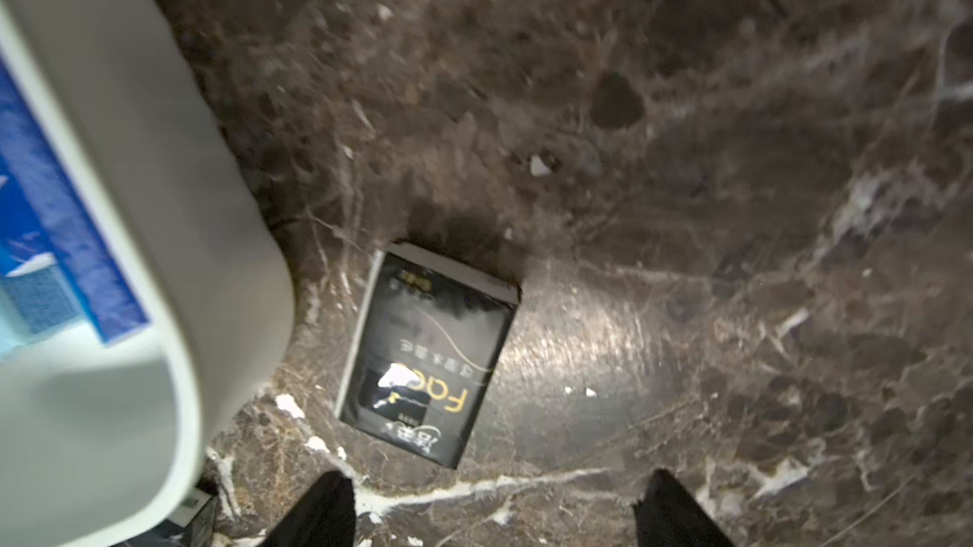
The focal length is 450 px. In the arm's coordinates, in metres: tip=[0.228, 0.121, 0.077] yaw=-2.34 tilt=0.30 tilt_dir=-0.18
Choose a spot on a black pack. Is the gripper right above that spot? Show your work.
Black pack: at (427, 355)
Where the gripper would land: (525, 339)
Gap right in the picture ≈ -0.029 m
Gap up in the picture ≈ 0.003 m
Picture right, in the arm's axes = (cos(yaw), sin(yaw)) = (cos(-2.34), sin(-2.34)) = (-0.696, -0.718)
Picture up, in the arm's axes = (-sin(yaw), cos(yaw)) = (0.718, -0.696)
Move = gap right * picture right + gap up * picture up = -0.029 * (-0.696, -0.718) + 0.003 * (0.718, -0.696) = (0.022, 0.019) m
Target = tip + move = (0.228, 0.121) + (0.022, 0.019) = (0.250, 0.140) m
Length of the move = sqrt(0.022^2 + 0.019^2) = 0.029 m
Lined up (within 0.02 m)? 0.029 >= 0.02, so no
